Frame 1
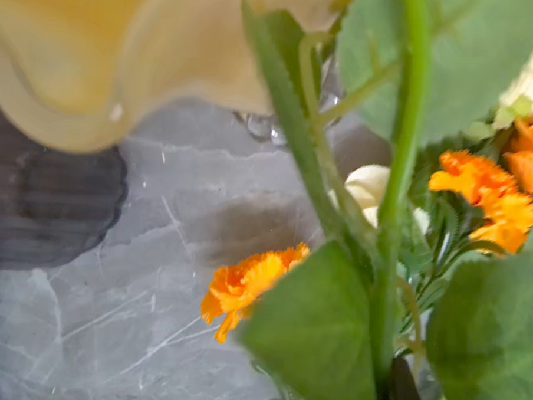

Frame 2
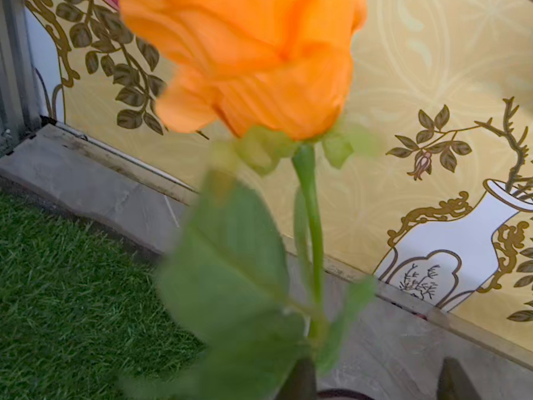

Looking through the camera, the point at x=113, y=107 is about 50.8 centimeters away.
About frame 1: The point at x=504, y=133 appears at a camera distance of 23.1 centimeters.
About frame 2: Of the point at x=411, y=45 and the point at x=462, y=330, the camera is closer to the point at x=411, y=45.
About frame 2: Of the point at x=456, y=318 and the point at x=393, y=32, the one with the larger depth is the point at x=456, y=318.
